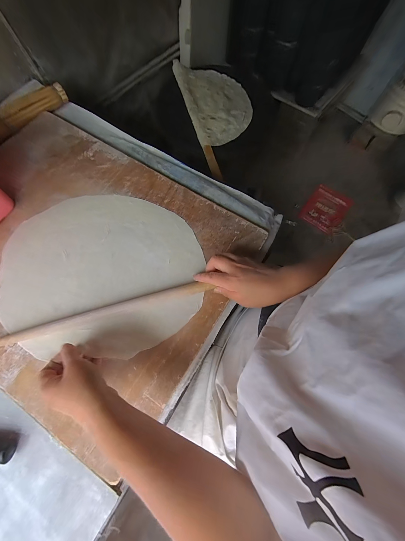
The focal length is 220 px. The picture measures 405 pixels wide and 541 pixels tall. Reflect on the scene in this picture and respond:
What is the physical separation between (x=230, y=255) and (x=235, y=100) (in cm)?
62.0

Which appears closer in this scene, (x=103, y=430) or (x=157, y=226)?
(x=103, y=430)

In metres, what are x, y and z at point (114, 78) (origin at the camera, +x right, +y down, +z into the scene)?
(-0.320, -0.698, 0.792)

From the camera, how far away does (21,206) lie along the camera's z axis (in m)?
0.435

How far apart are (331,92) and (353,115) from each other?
528 millimetres

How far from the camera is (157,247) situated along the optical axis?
1.357ft

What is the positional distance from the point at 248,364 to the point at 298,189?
4.125 feet

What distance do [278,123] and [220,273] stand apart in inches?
42.07

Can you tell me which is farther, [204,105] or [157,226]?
[204,105]

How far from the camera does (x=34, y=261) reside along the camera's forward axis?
1.293ft

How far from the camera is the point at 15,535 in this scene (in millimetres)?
278

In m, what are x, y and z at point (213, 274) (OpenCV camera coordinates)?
(0.018, 0.007, 0.350)

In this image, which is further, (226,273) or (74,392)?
(226,273)

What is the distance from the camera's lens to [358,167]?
1230 millimetres

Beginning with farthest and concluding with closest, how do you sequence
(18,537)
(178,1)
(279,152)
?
(279,152)
(178,1)
(18,537)

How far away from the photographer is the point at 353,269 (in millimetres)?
207

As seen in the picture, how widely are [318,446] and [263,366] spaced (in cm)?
7.6

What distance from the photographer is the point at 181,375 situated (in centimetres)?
34.0

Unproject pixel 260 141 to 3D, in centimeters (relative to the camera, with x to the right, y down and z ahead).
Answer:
(30.4, -67.8, 114.8)

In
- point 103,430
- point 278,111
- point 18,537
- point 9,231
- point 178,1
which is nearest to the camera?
point 103,430

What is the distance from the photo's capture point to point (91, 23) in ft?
1.972

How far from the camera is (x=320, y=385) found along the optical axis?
161 millimetres

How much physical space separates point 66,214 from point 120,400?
357 mm
